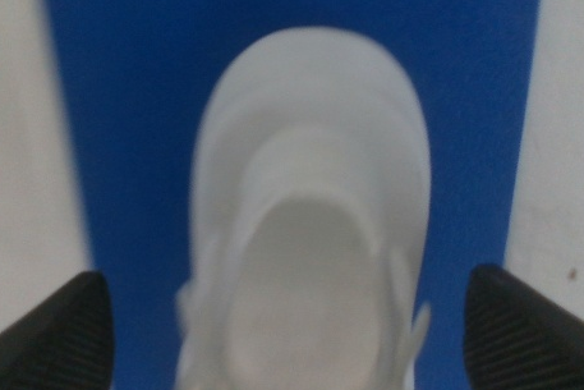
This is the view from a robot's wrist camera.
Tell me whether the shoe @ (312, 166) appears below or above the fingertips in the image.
above

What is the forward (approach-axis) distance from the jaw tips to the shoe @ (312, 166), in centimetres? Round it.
3

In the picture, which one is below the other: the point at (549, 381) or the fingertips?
the point at (549, 381)

